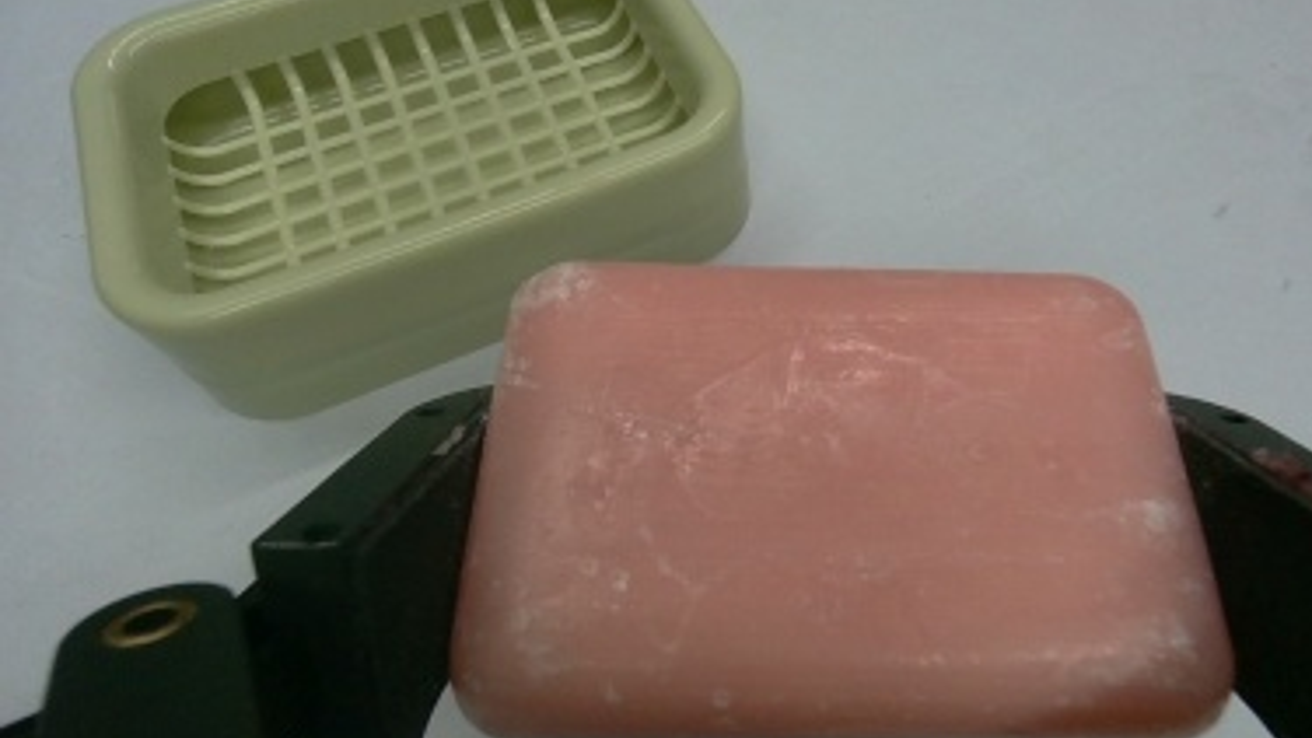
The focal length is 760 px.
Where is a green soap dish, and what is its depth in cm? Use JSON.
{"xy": [414, 159], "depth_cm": 16.1}
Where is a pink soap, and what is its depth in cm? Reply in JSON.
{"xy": [841, 505], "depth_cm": 7.4}
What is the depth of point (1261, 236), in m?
0.175
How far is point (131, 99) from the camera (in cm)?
15.2
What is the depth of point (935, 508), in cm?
7.4
